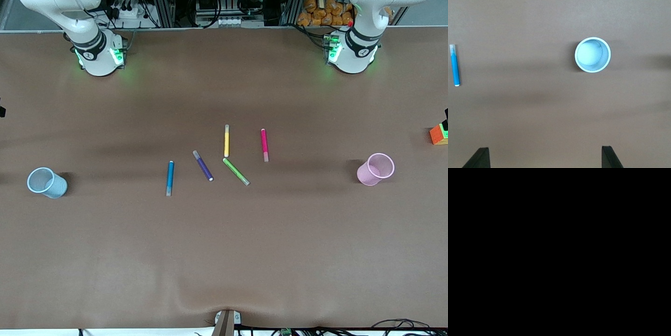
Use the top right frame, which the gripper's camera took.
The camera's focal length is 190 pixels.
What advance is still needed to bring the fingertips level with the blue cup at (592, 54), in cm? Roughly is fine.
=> 42
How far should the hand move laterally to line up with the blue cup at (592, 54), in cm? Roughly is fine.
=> 12 right
